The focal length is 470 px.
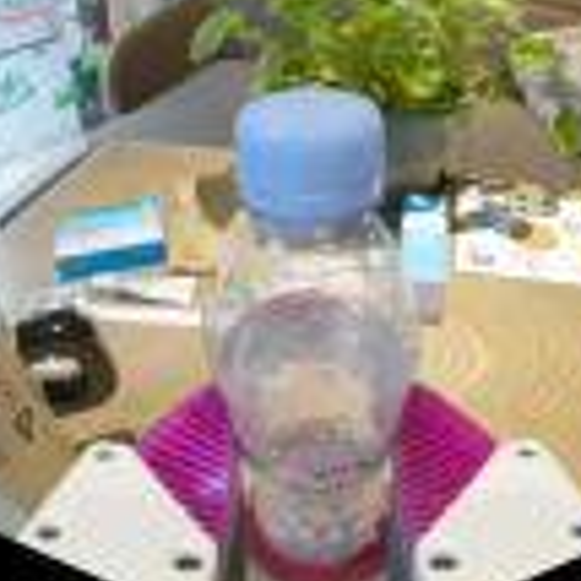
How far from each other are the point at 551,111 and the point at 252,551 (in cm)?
119.6

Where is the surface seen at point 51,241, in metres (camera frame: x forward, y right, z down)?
(0.446, -0.247, -0.040)

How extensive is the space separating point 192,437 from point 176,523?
3.2cm

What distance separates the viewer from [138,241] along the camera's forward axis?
39.8 centimetres

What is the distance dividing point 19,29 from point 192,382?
116.8 cm

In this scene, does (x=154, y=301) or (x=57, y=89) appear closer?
(x=154, y=301)

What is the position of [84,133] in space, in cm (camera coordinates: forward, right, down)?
(134.0, -66.2, -46.7)

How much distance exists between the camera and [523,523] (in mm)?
76

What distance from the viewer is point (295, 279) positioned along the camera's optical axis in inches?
3.64

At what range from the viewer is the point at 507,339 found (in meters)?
0.333

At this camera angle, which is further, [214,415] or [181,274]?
[181,274]

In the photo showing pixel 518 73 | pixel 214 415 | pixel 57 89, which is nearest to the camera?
pixel 214 415

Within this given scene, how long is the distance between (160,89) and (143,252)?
991 mm

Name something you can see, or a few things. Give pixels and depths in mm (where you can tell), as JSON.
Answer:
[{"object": "leafy potted plant", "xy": [388, 13], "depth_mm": 319}, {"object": "blue-and-white box", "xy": [111, 241], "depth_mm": 401}, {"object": "small bottle", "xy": [312, 388], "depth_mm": 101}, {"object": "light blue cap", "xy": [312, 154], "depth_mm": 79}, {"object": "clear plastic water bottle", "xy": [312, 350]}, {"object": "wooden table", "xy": [578, 361], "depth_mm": 308}]

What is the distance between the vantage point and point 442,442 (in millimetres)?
109

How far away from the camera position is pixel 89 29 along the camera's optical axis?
121.2 centimetres

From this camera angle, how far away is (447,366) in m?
0.321

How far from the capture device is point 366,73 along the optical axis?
338 millimetres
